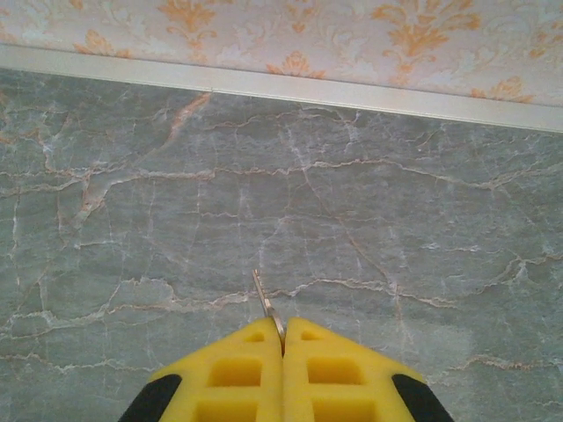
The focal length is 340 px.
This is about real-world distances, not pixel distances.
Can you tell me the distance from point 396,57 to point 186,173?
0.152 m

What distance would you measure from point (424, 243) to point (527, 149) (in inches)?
3.63

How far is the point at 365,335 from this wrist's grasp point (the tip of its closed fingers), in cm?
8.2

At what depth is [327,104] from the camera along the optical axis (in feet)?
0.706

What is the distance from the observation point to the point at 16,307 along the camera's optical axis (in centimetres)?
16.6

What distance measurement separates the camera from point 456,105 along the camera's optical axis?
222mm

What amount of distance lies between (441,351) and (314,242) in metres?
0.078

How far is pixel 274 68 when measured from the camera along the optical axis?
0.790 feet

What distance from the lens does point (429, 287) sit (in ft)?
0.560

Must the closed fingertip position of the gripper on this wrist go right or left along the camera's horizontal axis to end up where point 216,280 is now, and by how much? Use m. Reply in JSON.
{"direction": "left", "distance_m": 0.034}

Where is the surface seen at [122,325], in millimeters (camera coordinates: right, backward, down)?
(-77, -163, 56)

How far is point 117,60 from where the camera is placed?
0.242m

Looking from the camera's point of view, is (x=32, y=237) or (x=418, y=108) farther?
(x=418, y=108)

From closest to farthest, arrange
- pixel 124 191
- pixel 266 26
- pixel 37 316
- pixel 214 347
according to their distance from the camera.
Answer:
pixel 214 347 < pixel 37 316 < pixel 124 191 < pixel 266 26

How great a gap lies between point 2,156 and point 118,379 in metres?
0.147

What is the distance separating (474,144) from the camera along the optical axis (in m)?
0.204

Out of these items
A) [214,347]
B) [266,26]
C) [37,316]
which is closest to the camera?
[214,347]

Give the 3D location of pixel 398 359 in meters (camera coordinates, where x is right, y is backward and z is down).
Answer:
(0.052, -0.158, 0.070)

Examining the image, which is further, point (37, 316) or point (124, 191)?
point (124, 191)

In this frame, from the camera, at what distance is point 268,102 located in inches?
8.46

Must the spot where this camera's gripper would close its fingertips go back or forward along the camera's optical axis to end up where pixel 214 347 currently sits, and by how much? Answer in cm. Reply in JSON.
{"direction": "back", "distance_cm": 1.9}

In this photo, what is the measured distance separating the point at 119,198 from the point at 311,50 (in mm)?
151

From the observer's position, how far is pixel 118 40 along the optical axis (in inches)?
9.32

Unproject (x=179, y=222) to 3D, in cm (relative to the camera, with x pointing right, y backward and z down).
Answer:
(-5.6, -18.3, 0.8)

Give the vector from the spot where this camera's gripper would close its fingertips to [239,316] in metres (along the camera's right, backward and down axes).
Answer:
(-0.022, -0.072, 0.017)

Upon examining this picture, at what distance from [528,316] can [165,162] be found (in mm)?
205

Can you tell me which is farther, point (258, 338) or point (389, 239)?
point (389, 239)
